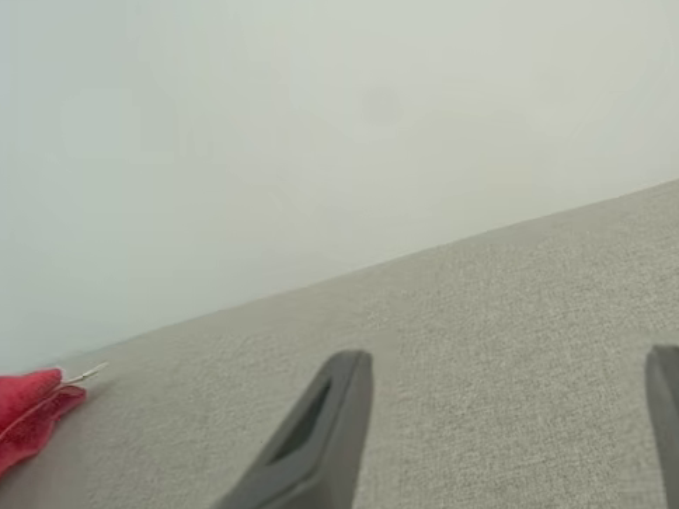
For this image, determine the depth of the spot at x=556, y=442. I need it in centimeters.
23.3 cm.

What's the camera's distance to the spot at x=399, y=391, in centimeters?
30.3 cm.

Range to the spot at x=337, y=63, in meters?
0.601 m.

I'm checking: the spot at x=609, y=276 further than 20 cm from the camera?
Yes.

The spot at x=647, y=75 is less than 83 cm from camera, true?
Yes.

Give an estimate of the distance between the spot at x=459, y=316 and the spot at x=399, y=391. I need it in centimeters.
6.3 cm.

